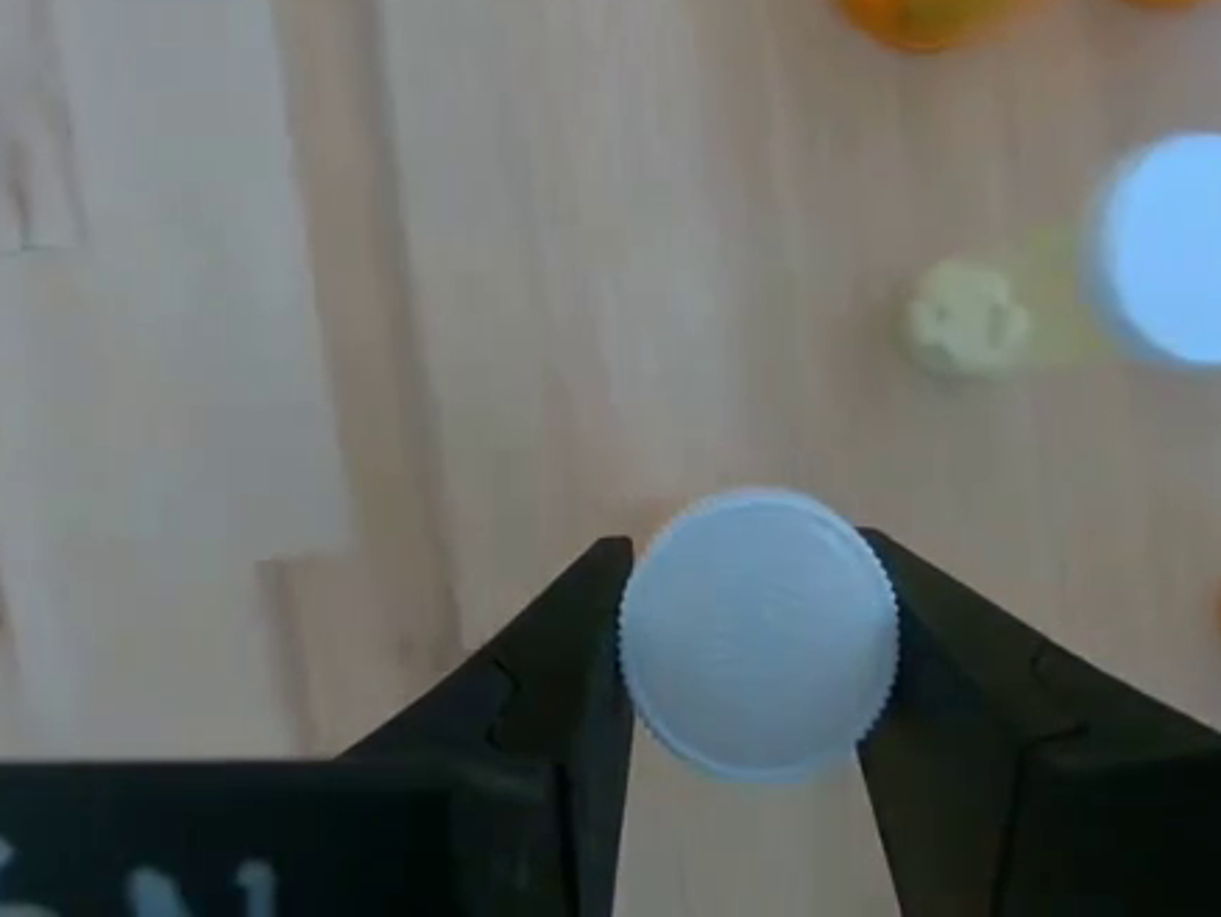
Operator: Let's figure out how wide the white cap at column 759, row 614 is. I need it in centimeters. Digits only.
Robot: 2.6
